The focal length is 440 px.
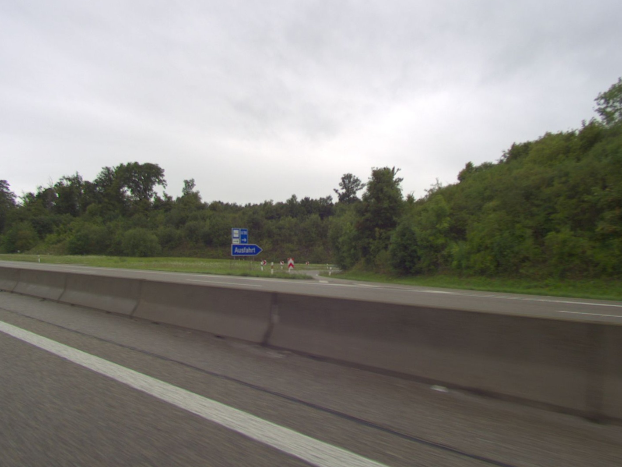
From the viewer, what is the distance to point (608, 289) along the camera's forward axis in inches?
916

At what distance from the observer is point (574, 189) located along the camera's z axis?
98.3 ft

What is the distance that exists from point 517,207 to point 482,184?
1082 cm

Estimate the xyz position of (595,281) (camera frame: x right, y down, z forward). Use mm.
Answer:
(15448, 2515, 24526)

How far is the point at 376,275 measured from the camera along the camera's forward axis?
137 feet

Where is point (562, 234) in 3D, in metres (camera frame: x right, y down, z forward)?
(14.70, 0.07, 26.35)

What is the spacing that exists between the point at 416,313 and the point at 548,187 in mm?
22877

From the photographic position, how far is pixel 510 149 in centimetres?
4552

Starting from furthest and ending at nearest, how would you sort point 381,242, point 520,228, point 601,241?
point 381,242
point 520,228
point 601,241

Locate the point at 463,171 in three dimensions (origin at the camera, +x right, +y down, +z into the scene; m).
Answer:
(16.72, -6.62, 48.90)

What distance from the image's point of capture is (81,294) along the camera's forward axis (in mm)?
10814

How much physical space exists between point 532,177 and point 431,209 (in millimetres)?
9040

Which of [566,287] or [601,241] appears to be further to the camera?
[601,241]

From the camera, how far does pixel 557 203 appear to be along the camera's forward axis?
29.7 m

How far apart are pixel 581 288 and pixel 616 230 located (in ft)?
12.0

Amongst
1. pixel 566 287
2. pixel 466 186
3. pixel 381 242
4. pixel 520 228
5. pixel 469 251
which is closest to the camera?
pixel 566 287

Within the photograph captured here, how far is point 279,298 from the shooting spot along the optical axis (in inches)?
563

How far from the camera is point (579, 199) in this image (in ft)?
93.9

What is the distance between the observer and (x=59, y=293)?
11.6 meters

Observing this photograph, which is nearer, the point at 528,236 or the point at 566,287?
the point at 566,287

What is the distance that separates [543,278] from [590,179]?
22.7 ft

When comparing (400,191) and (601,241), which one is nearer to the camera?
(601,241)

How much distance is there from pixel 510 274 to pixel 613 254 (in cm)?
560
